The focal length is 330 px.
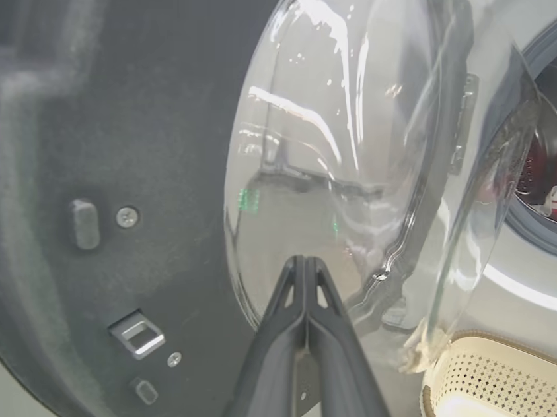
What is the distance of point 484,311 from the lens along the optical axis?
18.36 inches

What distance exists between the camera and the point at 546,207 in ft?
1.313

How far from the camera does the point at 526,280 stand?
0.419m

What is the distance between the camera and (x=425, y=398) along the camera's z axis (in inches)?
15.92

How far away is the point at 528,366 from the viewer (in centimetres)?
43.3

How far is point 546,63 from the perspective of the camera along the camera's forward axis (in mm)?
325

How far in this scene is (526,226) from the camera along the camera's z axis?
0.402 m

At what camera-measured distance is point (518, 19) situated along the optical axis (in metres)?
0.325
